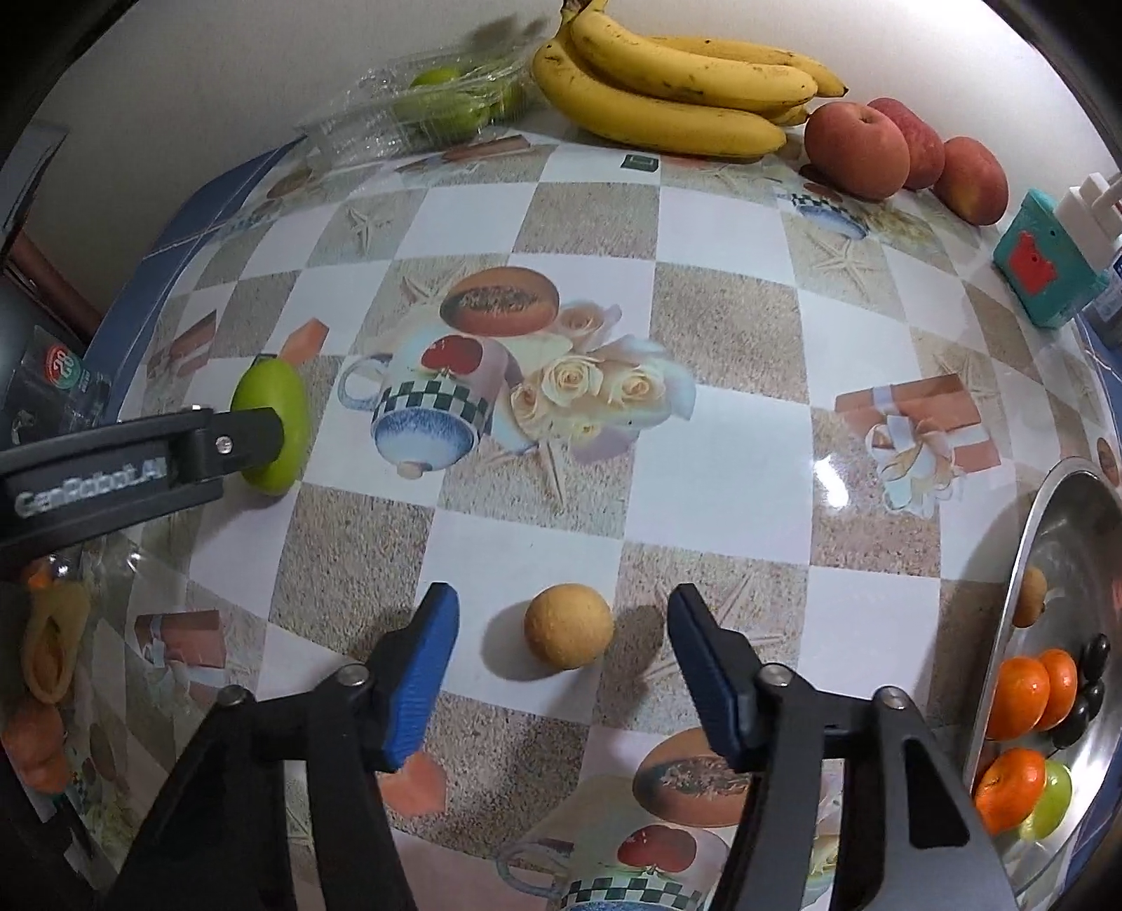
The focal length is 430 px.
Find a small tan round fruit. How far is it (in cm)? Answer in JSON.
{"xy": [568, 625], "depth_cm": 11.0}
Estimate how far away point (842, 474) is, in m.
0.13
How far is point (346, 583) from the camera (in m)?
0.14
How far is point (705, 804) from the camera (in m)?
0.10
